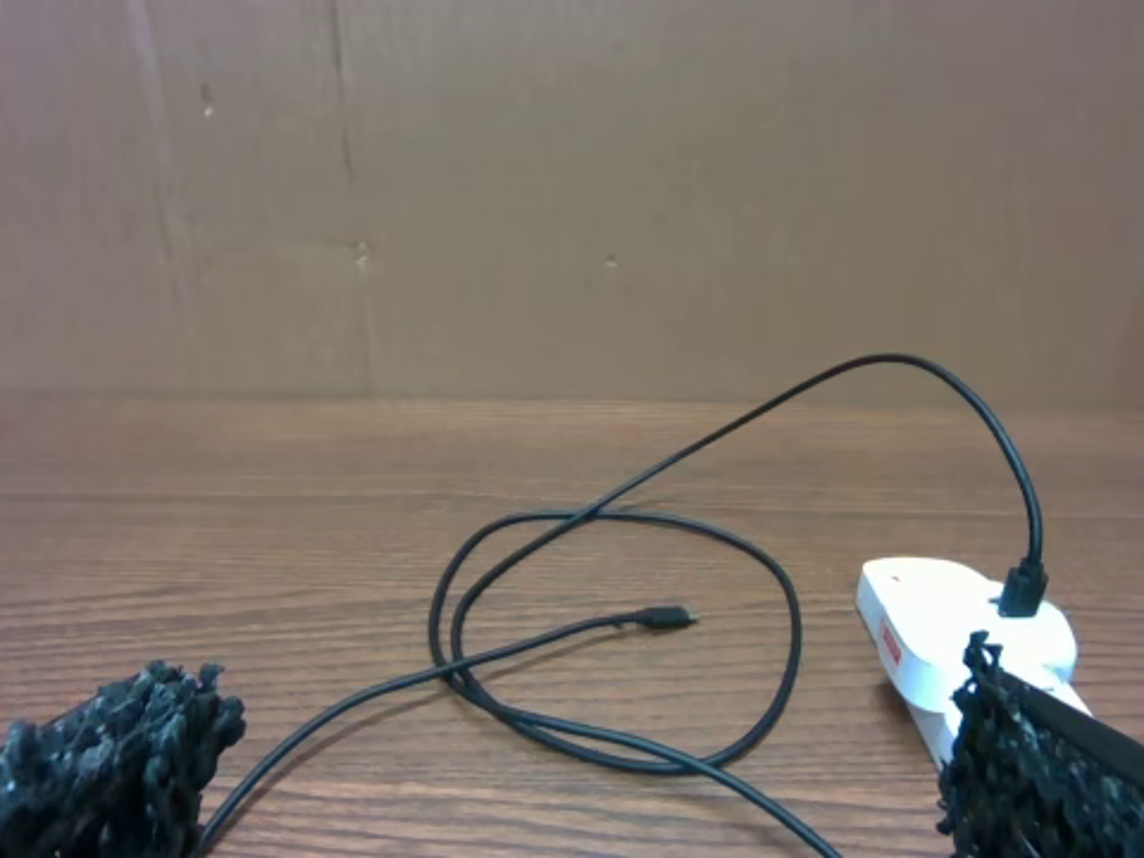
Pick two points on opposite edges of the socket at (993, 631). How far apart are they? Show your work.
True size ≈ 7.2 cm
Edge pixels: (884, 672), (1059, 608)
Apparent size = √((1059 − 884)² + (672 − 608)²) = 186 px
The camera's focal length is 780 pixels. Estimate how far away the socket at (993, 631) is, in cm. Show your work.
Depth = focal length × true size ÷ apparent size = 780 × 7.2 ÷ 186 = 30.2 cm
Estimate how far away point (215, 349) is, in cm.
62.8
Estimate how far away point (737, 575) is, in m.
0.42
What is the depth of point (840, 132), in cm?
54.9
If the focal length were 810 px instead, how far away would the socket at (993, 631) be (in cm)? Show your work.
Depth = focal length × true size ÷ apparent size = 810 × 7.2 ÷ 186 = 31.4 cm
